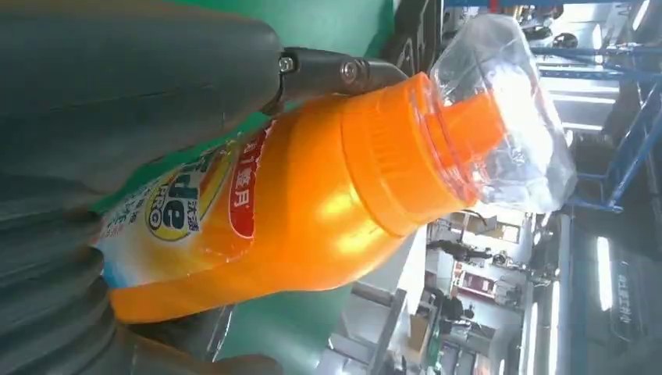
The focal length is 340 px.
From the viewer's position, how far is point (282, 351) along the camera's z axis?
537 mm

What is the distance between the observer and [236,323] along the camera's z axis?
407 mm

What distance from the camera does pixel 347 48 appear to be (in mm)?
525

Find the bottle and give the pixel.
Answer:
(312, 196)
